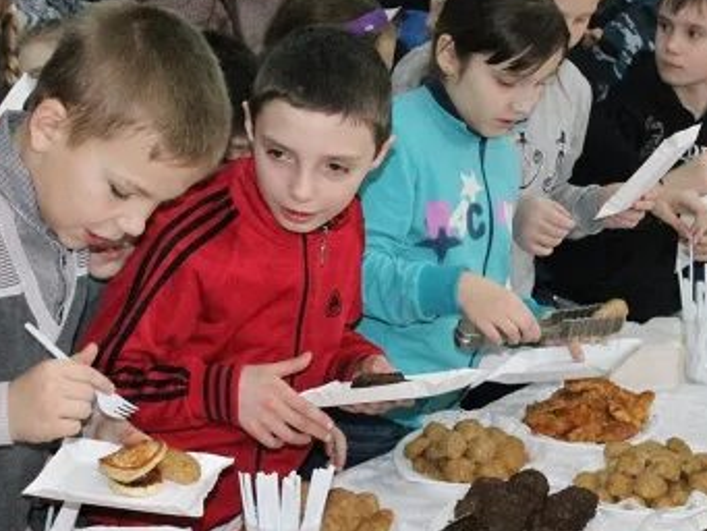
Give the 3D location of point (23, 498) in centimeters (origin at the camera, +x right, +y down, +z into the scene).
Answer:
(-46, 33, 255)

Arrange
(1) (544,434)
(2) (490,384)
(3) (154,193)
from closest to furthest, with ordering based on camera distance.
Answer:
(3) (154,193)
(1) (544,434)
(2) (490,384)

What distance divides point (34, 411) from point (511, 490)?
682mm

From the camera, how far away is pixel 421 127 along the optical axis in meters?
3.40

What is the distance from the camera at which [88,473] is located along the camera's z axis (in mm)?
2276

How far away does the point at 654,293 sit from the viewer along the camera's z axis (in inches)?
175

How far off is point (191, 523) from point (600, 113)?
81.2 inches

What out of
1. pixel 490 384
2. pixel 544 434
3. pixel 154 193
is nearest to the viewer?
pixel 154 193

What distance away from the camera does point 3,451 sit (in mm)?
2495

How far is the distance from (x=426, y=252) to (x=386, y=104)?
55 cm

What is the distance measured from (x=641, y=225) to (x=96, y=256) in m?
2.09

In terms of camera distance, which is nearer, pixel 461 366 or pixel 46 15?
pixel 461 366

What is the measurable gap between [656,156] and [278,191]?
32.6 inches

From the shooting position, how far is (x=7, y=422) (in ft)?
7.43

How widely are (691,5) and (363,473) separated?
6.67 feet

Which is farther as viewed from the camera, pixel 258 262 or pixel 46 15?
pixel 46 15

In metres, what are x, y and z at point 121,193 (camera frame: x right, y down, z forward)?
(-0.31, -0.10, 2.43)

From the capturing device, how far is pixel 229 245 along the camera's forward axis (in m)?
2.84

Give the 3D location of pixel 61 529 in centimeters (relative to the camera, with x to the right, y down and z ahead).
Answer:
(-39, 35, 244)

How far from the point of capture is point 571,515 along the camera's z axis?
2493 mm

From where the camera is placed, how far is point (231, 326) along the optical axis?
285cm

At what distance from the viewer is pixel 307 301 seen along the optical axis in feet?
9.53

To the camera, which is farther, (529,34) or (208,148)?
(529,34)
